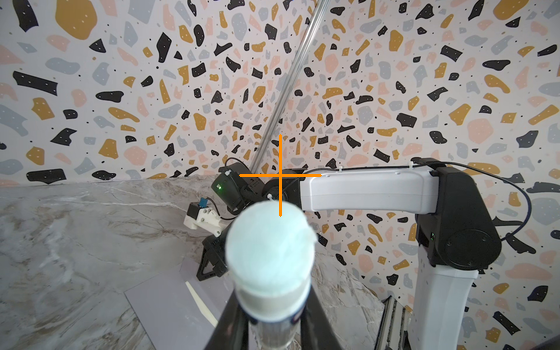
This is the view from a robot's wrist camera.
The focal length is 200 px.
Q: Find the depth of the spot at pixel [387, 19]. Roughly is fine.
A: 630 mm
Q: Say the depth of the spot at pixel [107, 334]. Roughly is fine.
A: 289 mm
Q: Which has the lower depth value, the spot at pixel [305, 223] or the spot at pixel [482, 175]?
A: the spot at pixel [305, 223]
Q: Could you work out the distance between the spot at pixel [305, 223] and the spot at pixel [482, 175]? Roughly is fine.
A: 743 mm
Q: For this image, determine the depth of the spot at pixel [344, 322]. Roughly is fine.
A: 497 mm
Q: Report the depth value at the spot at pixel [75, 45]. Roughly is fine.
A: 375 mm
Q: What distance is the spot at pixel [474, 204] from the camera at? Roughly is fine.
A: 227 mm
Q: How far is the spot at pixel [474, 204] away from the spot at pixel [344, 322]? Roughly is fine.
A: 412 mm
